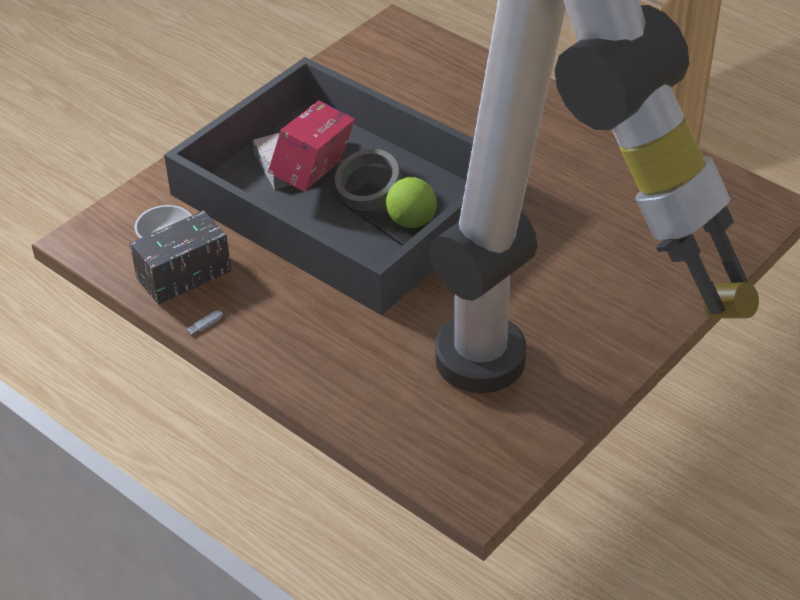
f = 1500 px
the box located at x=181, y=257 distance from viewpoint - 2.00 meters
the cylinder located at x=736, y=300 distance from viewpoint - 1.50 meters
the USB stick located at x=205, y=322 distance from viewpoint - 1.99 meters
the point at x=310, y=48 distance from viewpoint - 3.86 meters
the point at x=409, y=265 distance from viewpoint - 2.00 meters
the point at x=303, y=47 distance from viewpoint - 3.87 meters
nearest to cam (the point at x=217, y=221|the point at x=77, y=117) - the point at x=217, y=221
